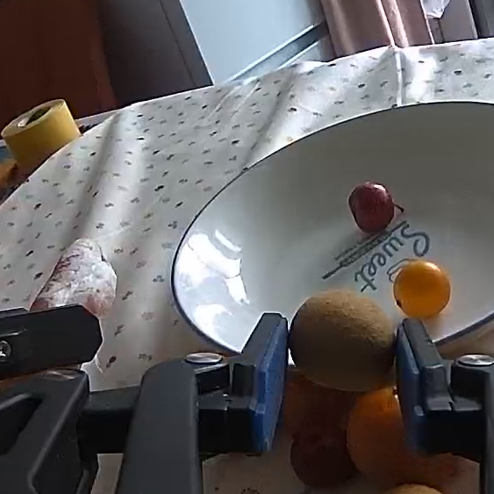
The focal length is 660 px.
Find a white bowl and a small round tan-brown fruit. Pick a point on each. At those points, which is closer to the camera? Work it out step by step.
White bowl: at (490, 186), depth ≈ 33.6 cm
Small round tan-brown fruit: at (339, 337), depth ≈ 13.4 cm
Comparison: 13.4 < 33.6
Closer to the camera: small round tan-brown fruit
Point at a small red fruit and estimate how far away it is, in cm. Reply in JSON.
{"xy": [373, 206], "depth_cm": 34.0}
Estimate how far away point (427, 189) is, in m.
0.36
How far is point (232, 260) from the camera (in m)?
0.34
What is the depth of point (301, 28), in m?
1.31
